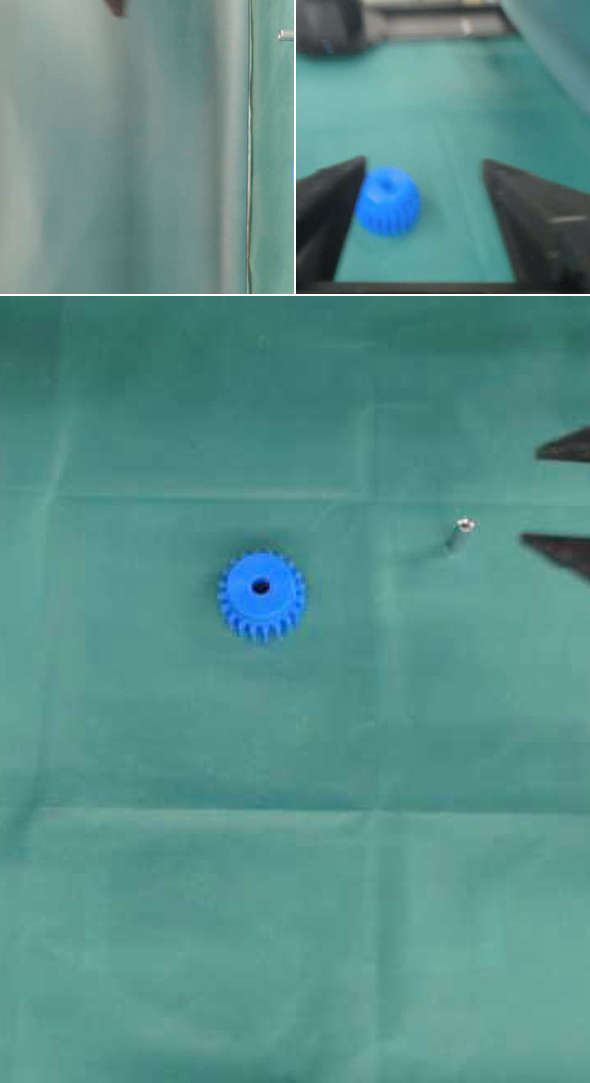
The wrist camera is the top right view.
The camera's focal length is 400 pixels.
foreground pick, the surface at (550, 282) vs the gear at (388, 199) - The surface at (550, 282)
larger camera distance the surface at (297, 90) or the surface at (439, 231) - The surface at (297, 90)
farther object (the surface at (432, 129) | the surface at (498, 185)) - The surface at (432, 129)
the surface at (557, 120) depth value - 57.8 centimetres
point-to-point distance the surface at (432, 129)–the gear at (388, 199) - 18.6 centimetres
sensor-to-surface at (490, 242) distance - 40.0 centimetres
